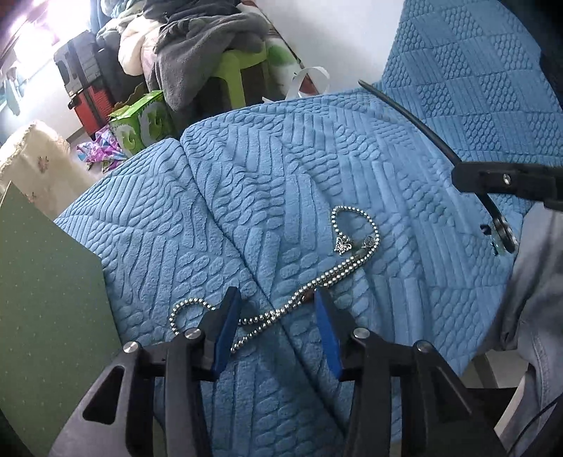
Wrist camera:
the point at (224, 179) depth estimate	17.7 cm.
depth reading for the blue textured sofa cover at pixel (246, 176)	17.3 cm.
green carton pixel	(144, 123)
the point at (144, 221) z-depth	16.0 cm.
